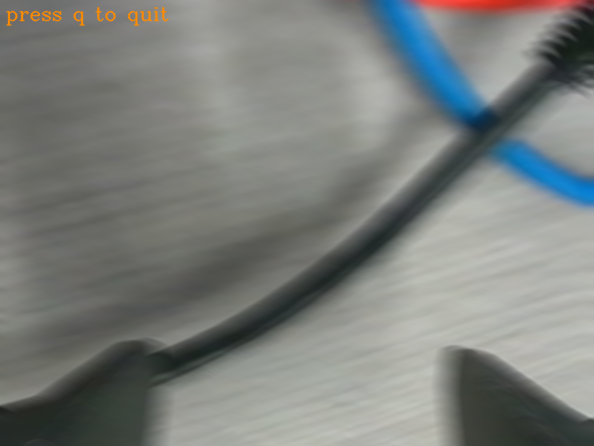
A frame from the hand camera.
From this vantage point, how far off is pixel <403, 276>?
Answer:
17.5 cm
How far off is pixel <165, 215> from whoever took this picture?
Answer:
15.4 cm
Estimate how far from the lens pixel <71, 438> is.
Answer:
9.7 cm
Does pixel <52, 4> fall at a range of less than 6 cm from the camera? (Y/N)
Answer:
N
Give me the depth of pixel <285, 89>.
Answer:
15.1 cm
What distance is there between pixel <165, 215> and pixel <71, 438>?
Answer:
6.4 cm
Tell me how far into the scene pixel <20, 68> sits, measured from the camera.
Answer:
13.6 cm
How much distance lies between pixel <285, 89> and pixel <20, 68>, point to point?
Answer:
4.8 cm
